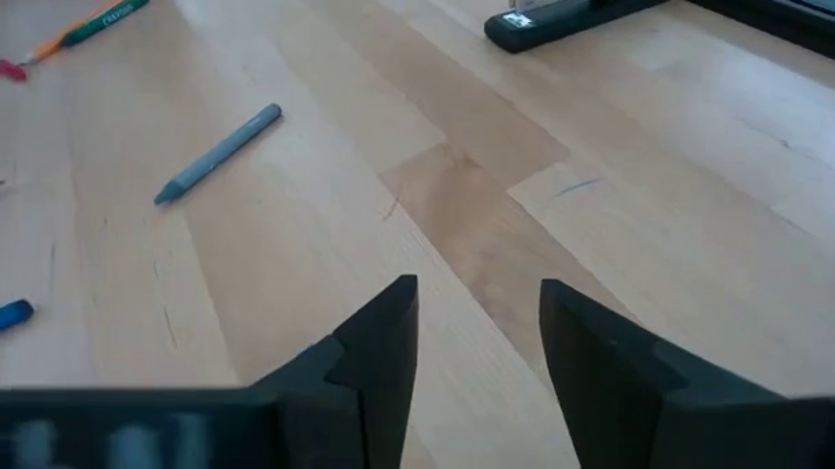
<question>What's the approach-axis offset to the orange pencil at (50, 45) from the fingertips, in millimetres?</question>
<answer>I'd say 260 millimetres.</answer>
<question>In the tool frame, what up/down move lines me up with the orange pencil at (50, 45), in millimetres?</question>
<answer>You'd move 61 millimetres up.</answer>
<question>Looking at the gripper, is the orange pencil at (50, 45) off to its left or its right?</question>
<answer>Going by the photo, left.</answer>
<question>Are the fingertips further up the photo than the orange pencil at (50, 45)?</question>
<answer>No.</answer>
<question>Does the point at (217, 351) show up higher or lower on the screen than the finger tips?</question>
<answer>In the camera image, the point at (217, 351) appears lower than the finger tips.</answer>
